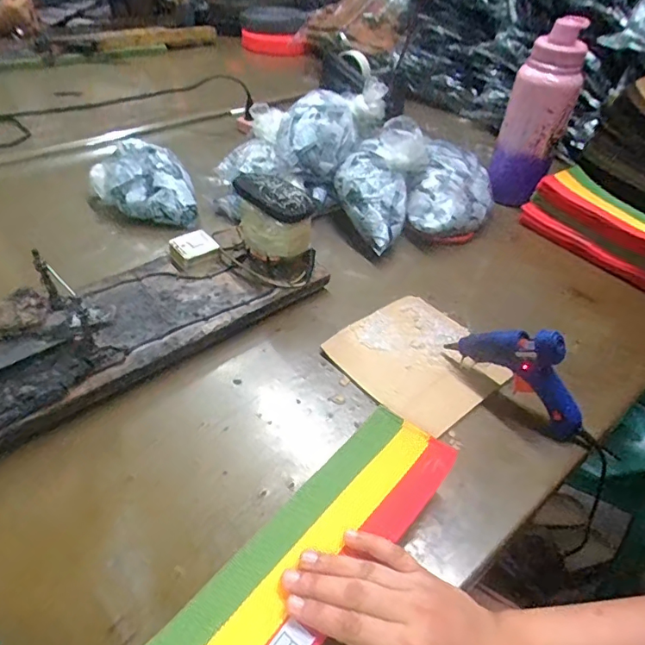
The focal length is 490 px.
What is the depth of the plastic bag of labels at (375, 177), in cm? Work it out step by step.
Edge pixels: (426, 142), (349, 219)
Real size ≈ 15.3 cm
Apparent size = √((426 - 349)² + (219 - 142)²) = 109 px
Depth = focal length · real size / apparent size = 490 · 15.3 / 109 = 68.8 cm
